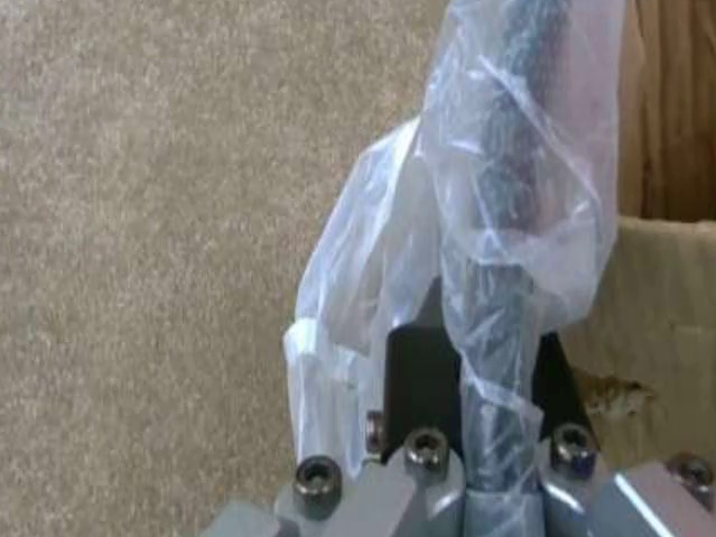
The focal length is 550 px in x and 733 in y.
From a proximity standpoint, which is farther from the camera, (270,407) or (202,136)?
(202,136)

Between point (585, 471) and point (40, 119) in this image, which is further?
point (40, 119)

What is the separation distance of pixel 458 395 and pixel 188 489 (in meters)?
0.27

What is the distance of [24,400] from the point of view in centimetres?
34.7

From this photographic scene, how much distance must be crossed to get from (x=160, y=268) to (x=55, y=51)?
6.33 inches

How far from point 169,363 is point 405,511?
311mm

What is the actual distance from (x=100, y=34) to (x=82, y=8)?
2.3cm

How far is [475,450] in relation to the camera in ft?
0.32

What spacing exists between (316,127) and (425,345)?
337 millimetres

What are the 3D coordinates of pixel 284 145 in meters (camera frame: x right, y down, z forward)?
(-0.055, -0.070, 0.430)

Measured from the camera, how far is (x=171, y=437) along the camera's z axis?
348mm

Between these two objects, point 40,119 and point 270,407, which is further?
point 40,119

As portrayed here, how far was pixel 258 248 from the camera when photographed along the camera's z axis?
15.68 inches

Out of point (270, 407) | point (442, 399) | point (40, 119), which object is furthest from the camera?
point (40, 119)

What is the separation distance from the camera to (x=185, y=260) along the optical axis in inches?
15.35

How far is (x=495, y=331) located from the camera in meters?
0.10

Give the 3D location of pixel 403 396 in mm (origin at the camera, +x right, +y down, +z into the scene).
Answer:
(9, 20, 110)

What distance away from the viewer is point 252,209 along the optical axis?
40.9 centimetres

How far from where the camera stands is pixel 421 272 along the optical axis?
0.13 meters

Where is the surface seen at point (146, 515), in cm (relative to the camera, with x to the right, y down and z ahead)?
(-12.5, 11.0, 33.0)

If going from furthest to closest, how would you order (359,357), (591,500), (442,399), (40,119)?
(40,119), (359,357), (442,399), (591,500)

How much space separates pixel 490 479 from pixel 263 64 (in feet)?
1.32

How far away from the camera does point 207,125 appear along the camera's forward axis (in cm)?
42.9
